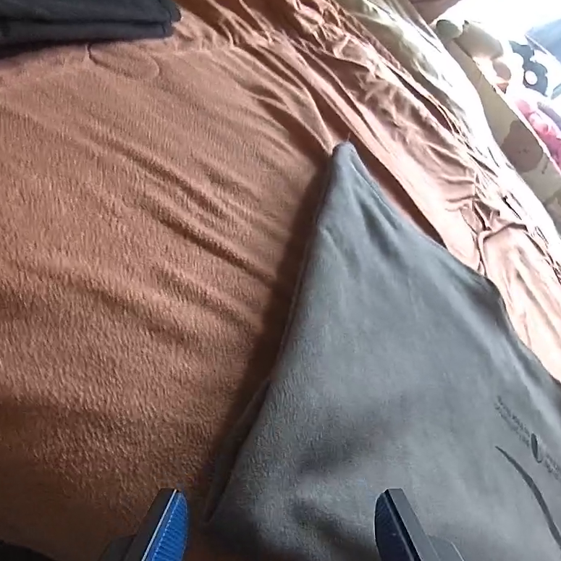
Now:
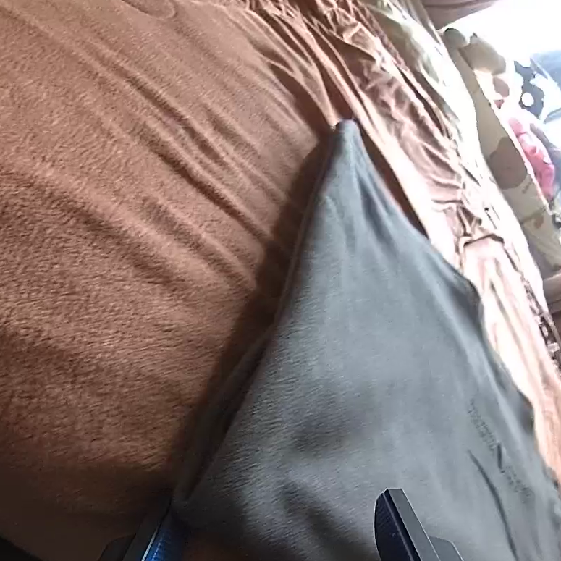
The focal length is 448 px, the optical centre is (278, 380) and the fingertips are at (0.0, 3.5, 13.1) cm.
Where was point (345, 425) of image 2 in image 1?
[352, 443]
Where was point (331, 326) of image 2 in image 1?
[331, 355]
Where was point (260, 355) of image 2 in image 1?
[265, 391]
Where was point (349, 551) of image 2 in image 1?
[362, 555]
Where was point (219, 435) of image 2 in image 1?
[230, 465]
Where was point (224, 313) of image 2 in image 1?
[235, 358]
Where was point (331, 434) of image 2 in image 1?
[337, 453]
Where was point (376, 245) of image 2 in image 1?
[383, 263]
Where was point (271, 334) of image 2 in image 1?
[275, 371]
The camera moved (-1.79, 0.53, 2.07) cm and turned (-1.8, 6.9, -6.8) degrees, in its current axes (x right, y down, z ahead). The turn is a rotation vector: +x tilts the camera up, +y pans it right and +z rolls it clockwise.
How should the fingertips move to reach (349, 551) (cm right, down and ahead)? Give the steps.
Same point in image 1: (362, 555)
Lens distortion: significant, but it mostly cancels in the depth
Without the rotation = (362, 555) rotated by (1.8, -6.9, 6.8) degrees = (287, 542)
Parallax in x = 287 - 349 = -62 px
Pixels from centre = 287 - 278 = 9 px
Depth = (focal length * move right - pixels from centre * move ahead) / parallax = (448 * (-1.79) - 9 * 2.07) / (-62) = (-801.92 - 18.63) / (-62) = -820.55 / (-62) = 13.2 cm
Right of the camera ~ 2.2 cm
Down from the camera ~ 5.3 cm
Offset = (right, down, depth) - fingertips = (2.2, 5.3, 13.2) - (0.0, 3.5, 13.1) = (2.2, 1.8, 0.1) cm
Between the fingers? no
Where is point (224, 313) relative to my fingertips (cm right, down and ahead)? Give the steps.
Same point in image 1: (235, 358)
Lens distortion: small
Without the rotation = (235, 358) rotated by (1.8, -6.9, 6.8) degrees = (183, 335)
Parallax in x = 183 - 224 = -41 px
Pixels from centre = 183 - 278 = -95 px
Depth = (focal length * move right - pixels from centre * move ahead) / parallax = (448 * (-1.79) - (-95) * 2.07) / (-41) = (-801.92 - (-196.65)) / (-41) = -605.27 / (-41) = 14.8 cm
Right of the camera = (x - centre x) * depth / focal length = (224 - 278) * 14.8 / 448 = -1.8 cm
Down from the camera = (y - centre y) * depth / focal length = (313 - 380) * 14.8 / 448 = -2.2 cm
Offset = (right, down, depth) - fingertips = (-1.8, -2.2, 14.8) - (0.0, 3.5, 13.1) = (-1.8, -5.7, 1.7) cm
Between the fingers? no
